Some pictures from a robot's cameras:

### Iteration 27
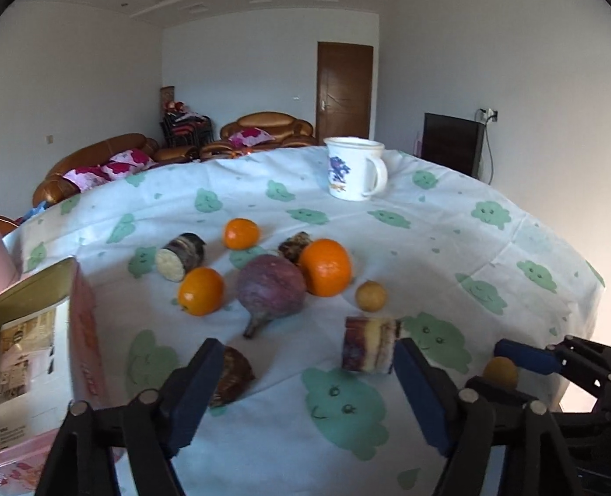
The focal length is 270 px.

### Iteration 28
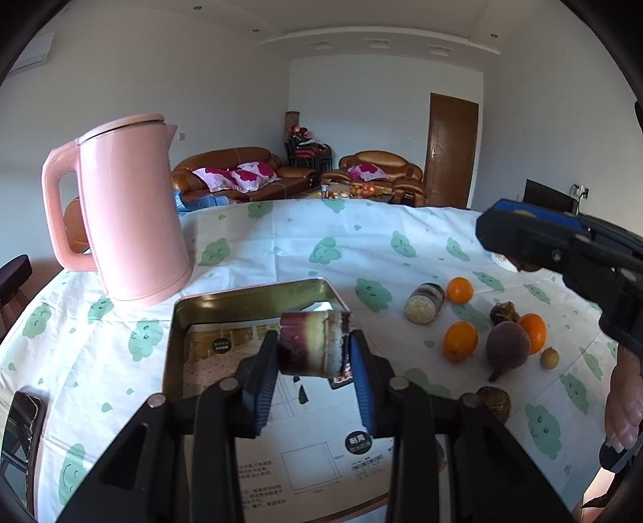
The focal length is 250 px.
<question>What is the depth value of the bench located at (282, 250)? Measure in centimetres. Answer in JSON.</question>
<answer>{"result_cm": 38.5}</answer>
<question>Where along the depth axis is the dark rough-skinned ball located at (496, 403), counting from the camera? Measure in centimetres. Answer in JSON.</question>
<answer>{"result_cm": 13.3}</answer>
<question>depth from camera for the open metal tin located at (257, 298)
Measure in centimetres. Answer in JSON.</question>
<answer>{"result_cm": 23.6}</answer>
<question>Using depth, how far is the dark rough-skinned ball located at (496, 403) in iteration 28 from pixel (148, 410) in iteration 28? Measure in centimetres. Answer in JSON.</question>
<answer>{"result_cm": 21.8}</answer>
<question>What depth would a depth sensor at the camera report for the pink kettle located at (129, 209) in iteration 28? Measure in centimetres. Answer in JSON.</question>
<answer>{"result_cm": 20.9}</answer>
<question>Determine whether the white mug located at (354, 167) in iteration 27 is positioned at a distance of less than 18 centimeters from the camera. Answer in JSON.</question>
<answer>{"result": false}</answer>
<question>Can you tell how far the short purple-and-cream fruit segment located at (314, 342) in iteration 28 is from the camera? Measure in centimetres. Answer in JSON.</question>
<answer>{"result_cm": 10.9}</answer>
